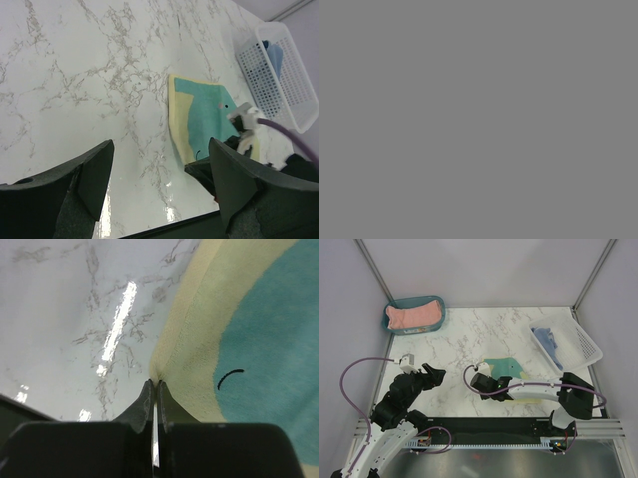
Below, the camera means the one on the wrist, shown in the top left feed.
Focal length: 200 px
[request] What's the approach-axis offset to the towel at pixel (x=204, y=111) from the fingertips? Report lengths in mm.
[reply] Around 254 mm to go.
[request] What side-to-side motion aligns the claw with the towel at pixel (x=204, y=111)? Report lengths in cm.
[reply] About 11.0 cm right.
